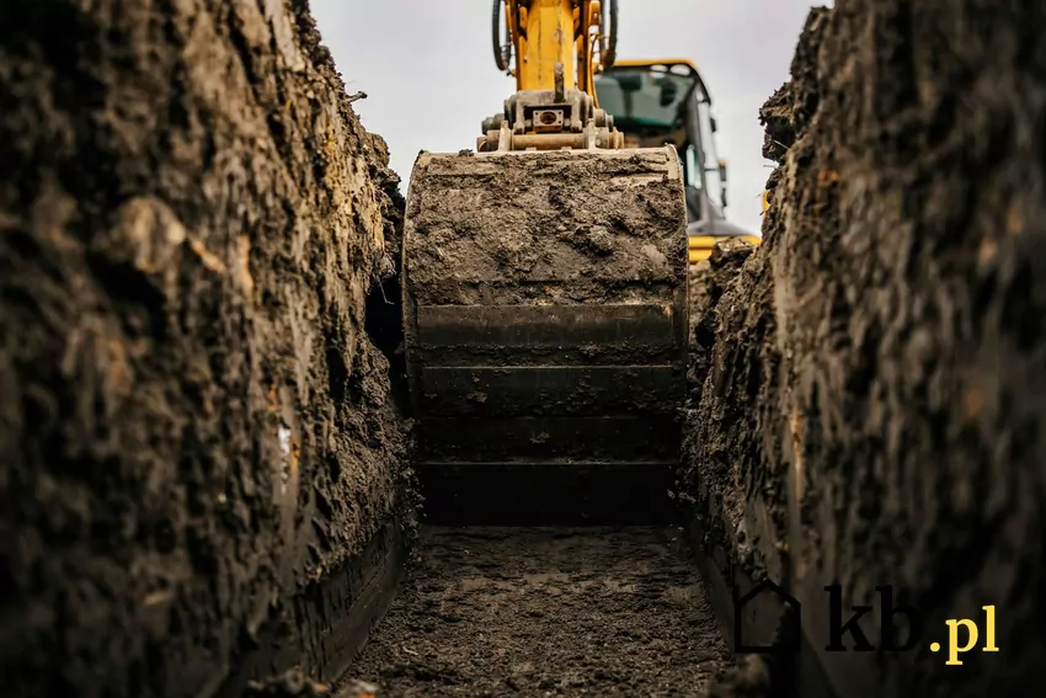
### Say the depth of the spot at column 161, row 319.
approximately 6.2 ft

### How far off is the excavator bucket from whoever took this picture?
approximately 9.7 ft

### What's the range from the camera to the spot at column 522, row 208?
approximately 9.9 ft

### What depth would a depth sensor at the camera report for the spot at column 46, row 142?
approximately 5.8 ft

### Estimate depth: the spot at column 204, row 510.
approximately 6.4 ft

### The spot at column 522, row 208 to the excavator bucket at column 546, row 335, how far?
approximately 0.9 ft

